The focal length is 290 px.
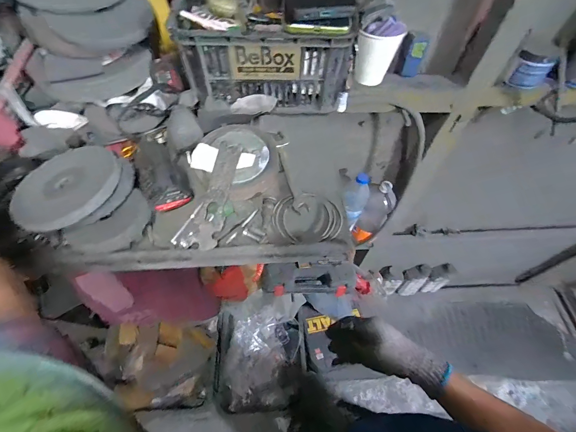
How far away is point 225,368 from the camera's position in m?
1.133

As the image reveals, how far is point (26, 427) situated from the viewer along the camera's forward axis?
0.516ft

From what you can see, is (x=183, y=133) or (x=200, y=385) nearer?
(x=183, y=133)

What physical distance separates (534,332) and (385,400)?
0.772 meters

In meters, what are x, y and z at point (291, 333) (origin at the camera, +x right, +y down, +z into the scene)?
(0.016, 0.504, 1.241)

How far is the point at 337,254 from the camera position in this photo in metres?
0.325

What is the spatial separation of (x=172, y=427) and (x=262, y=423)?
0.333 m

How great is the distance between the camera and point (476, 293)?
146.6cm

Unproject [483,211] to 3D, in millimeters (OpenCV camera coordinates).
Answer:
(838, -20, 1242)

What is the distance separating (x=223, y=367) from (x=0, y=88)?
3.616ft

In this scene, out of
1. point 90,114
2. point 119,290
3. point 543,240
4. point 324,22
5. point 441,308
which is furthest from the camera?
point 441,308

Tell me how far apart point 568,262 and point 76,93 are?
67.19 inches

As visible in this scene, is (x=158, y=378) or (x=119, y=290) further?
(x=158, y=378)

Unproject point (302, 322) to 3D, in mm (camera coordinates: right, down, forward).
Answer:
(60, 445, 1215)

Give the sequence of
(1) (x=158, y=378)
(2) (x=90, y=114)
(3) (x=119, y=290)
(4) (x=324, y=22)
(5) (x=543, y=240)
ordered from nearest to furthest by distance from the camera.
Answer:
(4) (x=324, y=22), (2) (x=90, y=114), (3) (x=119, y=290), (1) (x=158, y=378), (5) (x=543, y=240)

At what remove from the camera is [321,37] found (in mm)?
340

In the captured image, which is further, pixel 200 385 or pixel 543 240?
pixel 543 240

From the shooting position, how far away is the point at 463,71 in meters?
0.524

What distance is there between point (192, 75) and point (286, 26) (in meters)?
0.135

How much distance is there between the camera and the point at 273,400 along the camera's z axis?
1050mm

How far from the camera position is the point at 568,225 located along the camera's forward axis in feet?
3.358

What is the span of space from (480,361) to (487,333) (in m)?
0.143

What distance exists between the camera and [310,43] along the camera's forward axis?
1.143ft
